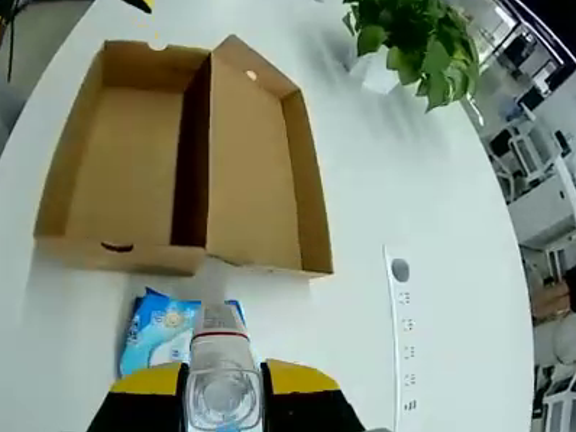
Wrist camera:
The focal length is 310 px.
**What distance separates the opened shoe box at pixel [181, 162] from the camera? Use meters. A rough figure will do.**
The camera is 0.37 m from the opened shoe box at pixel [181, 162].

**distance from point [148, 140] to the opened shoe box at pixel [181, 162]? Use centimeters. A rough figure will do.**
Roughly 6 cm in a straight line.

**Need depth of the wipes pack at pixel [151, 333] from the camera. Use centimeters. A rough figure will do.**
Somewhere near 24 cm.

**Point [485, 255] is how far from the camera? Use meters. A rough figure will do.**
About 0.60 m.

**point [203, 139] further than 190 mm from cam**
Yes

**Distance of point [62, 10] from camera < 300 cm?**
Yes

